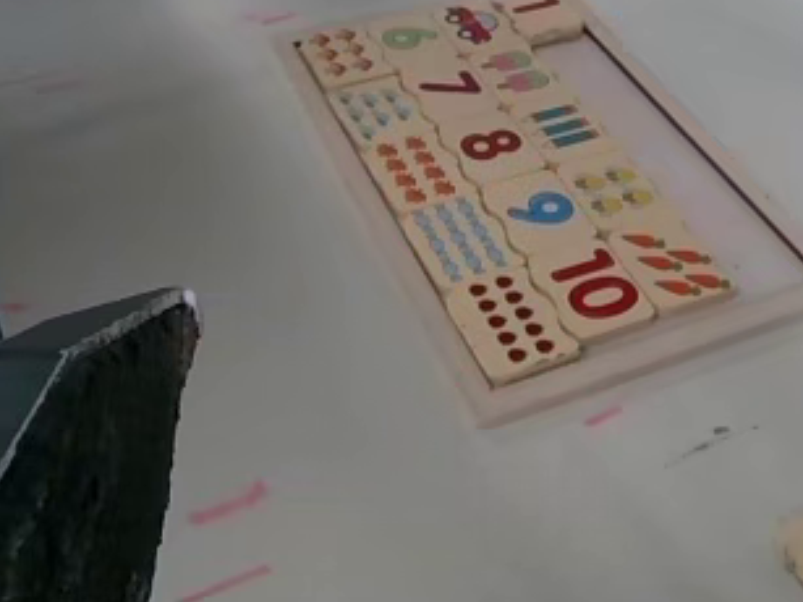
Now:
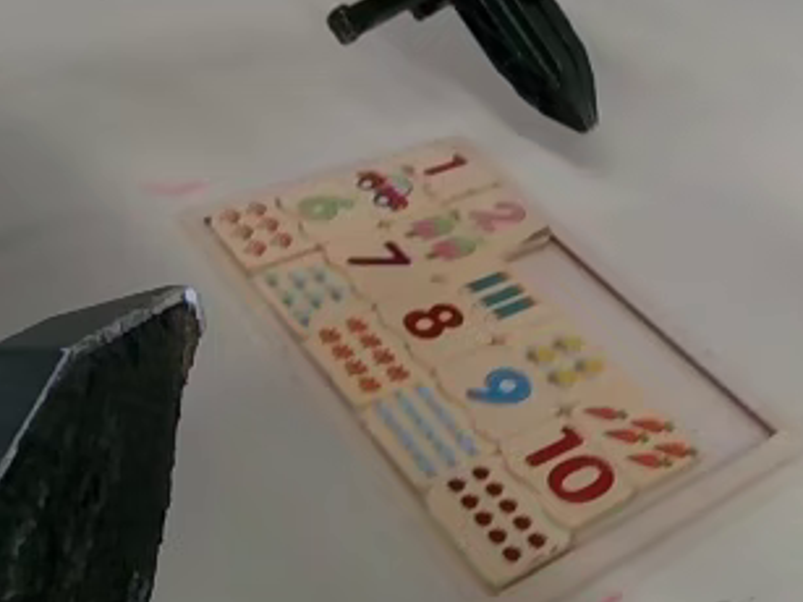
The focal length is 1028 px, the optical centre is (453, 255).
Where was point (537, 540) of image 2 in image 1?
[545, 346]
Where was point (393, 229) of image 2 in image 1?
[471, 60]
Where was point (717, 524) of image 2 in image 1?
[736, 354]
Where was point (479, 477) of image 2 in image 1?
[502, 285]
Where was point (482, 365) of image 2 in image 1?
[529, 187]
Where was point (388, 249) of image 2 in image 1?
[461, 78]
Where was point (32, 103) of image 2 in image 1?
out of view
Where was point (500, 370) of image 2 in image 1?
[546, 193]
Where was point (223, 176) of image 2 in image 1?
[317, 8]
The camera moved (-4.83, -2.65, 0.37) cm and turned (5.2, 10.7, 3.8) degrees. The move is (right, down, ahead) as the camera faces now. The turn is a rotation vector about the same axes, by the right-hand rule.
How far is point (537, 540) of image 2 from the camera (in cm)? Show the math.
Same point in image 1: (545, 346)
Lens distortion: small
With the camera's turn undone = (545, 346) rotated by (-5.2, -10.7, -3.8) degrees = (361, 441)
Parallax in x = 361 - 537 = -176 px
Pixels from centre = 361 - 453 = -92 px
Depth = (focal length * move right - pixels from centre * move ahead) / parallax = (1028 * (-4.83) - (-92) * 0.37) / (-176) = (-4965.24 - (-34.04)) / (-176) = -4931.2 / (-176) = 28.0 cm
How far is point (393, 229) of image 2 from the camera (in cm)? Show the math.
Same point in image 1: (471, 60)
Lens distortion: small
With the camera's turn undone = (471, 60) rotated by (-5.2, -10.7, -3.8) degrees = (268, 159)
Parallax in x = 268 - 393 = -125 px
Pixels from centre = 268 - 453 = -185 px
Depth = (focal length * move right - pixels from centre * move ahead) / parallax = (1028 * (-4.83) - (-185) * 0.37) / (-125) = (-4965.24 - (-68.45)) / (-125) = -4896.79 / (-125) = 39.2 cm
